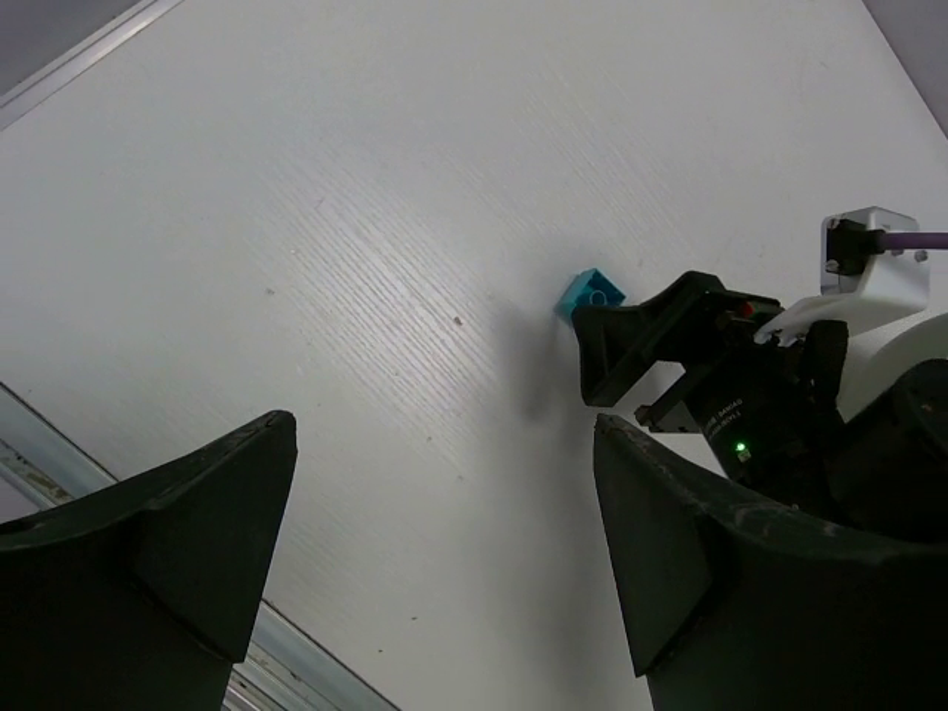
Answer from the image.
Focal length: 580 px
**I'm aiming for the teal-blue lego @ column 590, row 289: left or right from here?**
right

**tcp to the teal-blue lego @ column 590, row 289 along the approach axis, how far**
21.4 cm

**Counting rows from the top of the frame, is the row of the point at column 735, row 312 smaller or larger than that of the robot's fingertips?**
smaller

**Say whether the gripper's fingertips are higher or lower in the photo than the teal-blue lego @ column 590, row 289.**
lower

